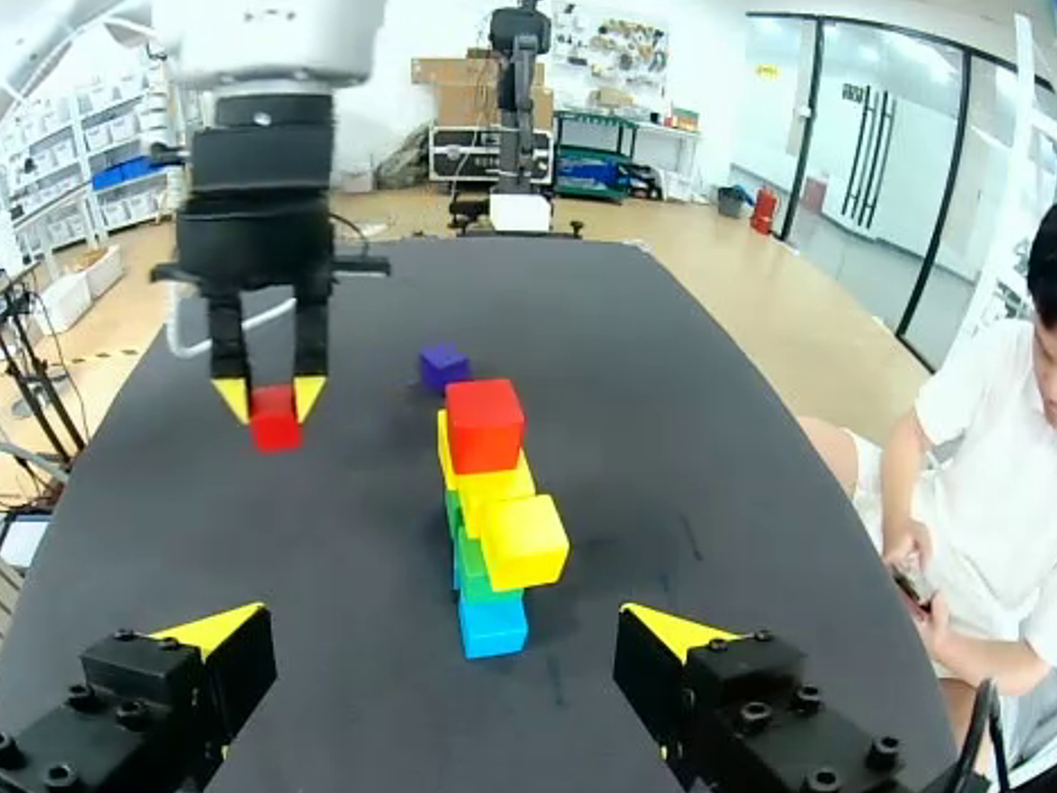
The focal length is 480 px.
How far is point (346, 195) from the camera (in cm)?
349.7
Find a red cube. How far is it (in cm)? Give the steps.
Position in the image: (484, 414)
Endpoints: (482, 380), (489, 470)
Size in pixels = √((489 − 482)² + (470 − 380)²) = 90 px
Physical size ≈ 4.1 cm
Depth = focal length × physical size ÷ size in pixels = 480 × 4.1 ÷ 90 = 21.9 cm
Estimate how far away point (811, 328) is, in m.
2.176
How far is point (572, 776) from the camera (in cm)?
18.9
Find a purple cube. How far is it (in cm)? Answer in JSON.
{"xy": [443, 364], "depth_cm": 38.3}
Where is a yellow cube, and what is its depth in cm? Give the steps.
Position in the image: (525, 541)
Endpoints: (518, 499), (531, 586)
Size in pixels = √((531 − 518)² + (586 − 499)²) = 88 px
Physical size ≈ 3.8 cm
Depth = focal length × physical size ÷ size in pixels = 480 × 3.8 ÷ 88 = 20.7 cm
